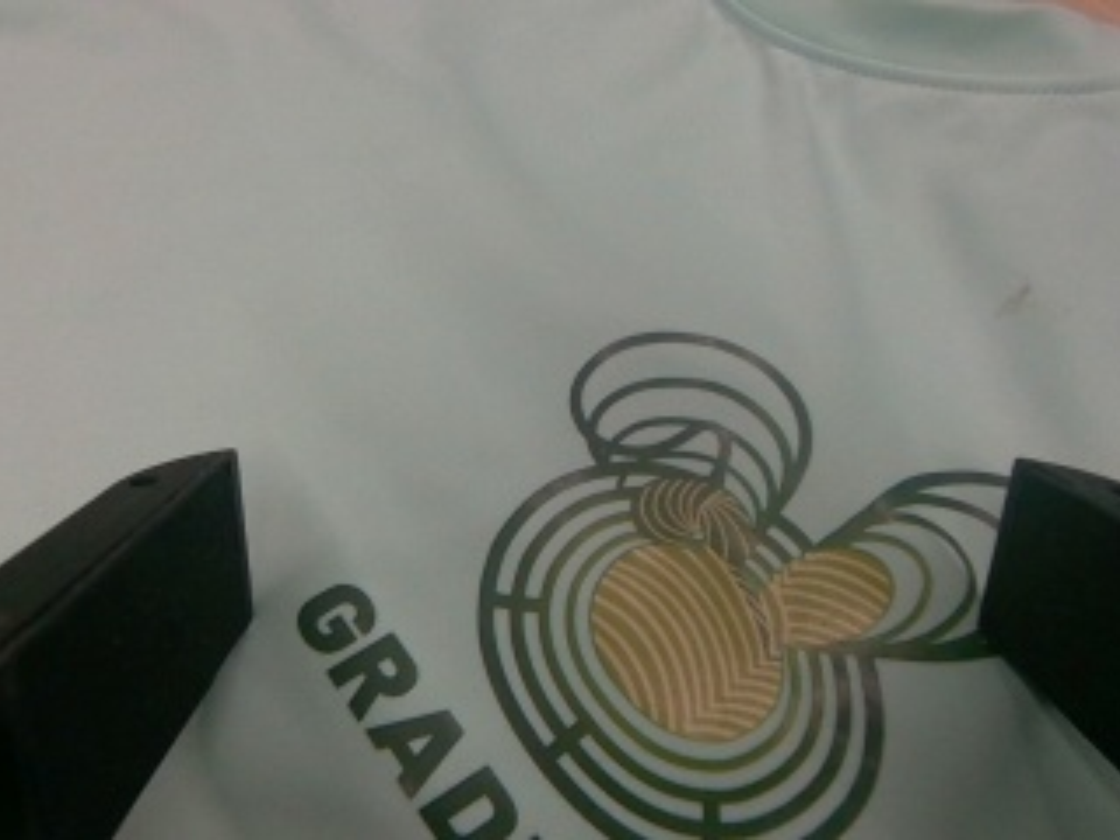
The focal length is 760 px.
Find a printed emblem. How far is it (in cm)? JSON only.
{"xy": [684, 628], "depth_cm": 9.3}
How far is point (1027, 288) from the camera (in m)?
0.118
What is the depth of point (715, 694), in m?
0.090
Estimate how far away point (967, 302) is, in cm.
11.7
